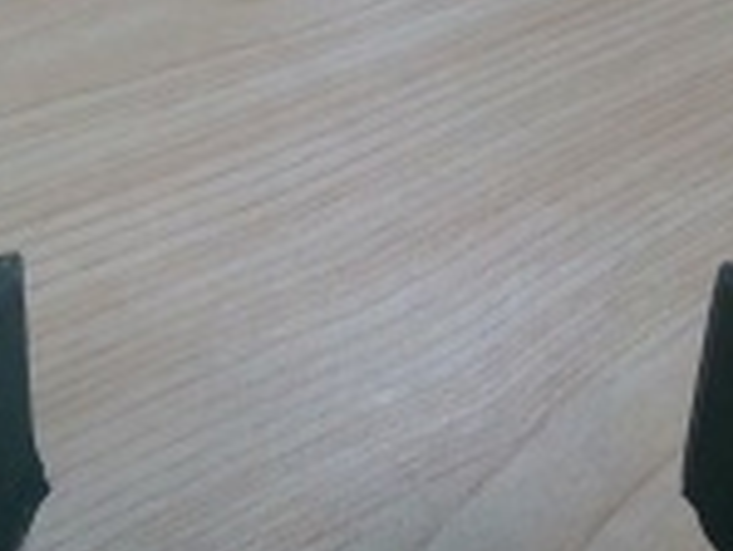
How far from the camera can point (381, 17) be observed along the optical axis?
0.188 metres

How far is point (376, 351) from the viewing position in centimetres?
14.4

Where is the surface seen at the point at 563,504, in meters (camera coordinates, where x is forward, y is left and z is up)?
(0.133, -0.024, -0.028)

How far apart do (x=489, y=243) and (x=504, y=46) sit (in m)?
0.046

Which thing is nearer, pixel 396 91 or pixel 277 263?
pixel 277 263

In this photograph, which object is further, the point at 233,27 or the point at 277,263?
the point at 233,27

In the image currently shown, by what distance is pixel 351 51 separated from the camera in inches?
7.14

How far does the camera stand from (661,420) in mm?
143

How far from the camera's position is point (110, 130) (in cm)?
16.3

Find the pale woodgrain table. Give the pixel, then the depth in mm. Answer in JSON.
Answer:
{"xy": [209, 27], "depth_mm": 181}

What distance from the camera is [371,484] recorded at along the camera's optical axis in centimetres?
13.1

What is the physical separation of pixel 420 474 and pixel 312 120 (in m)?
0.064

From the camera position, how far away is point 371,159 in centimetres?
16.6

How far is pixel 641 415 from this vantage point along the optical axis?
143 millimetres

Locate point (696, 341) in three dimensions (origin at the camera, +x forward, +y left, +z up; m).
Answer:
(0.152, -0.045, -0.009)

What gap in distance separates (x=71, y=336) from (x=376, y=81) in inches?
2.72

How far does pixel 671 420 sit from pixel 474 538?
3.3cm
